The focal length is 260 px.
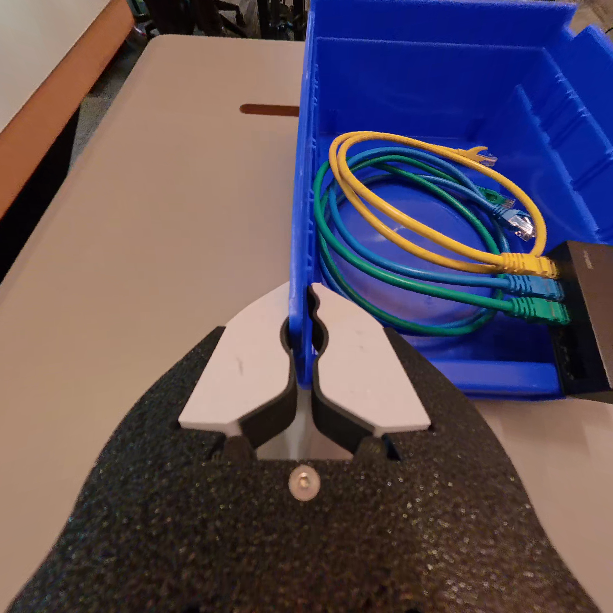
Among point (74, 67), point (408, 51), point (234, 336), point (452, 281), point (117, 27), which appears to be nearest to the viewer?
point (234, 336)

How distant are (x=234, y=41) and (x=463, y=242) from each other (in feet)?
1.422

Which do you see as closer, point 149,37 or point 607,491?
point 607,491

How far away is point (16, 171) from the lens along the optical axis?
22.6 cm

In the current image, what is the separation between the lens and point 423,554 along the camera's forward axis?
4.1 centimetres

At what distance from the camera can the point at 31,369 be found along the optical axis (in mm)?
182

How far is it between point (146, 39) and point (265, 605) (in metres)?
2.686

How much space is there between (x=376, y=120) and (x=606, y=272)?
247 mm

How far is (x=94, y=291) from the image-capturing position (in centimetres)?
20.8

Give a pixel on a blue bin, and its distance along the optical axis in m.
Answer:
(431, 83), 0.252 m

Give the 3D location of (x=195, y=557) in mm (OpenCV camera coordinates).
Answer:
(-17, 39, 40)

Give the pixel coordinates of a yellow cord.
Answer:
(414,232)

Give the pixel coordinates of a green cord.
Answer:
[400, 281]

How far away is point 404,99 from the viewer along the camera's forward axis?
264 mm

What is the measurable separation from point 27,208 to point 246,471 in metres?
0.344

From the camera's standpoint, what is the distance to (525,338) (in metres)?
0.196

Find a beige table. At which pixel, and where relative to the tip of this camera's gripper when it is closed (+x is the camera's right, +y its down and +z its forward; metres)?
[166,265], offset (-0.120, -0.025, 0.077)

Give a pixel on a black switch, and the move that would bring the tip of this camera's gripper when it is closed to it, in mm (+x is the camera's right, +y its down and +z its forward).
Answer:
(587,315), offset (141, 15, -14)

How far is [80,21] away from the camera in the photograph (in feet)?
0.954

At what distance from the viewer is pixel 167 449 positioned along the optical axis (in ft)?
0.190

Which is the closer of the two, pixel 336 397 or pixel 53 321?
pixel 336 397

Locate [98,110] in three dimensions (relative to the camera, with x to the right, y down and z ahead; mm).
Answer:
(-251, -236, 310)
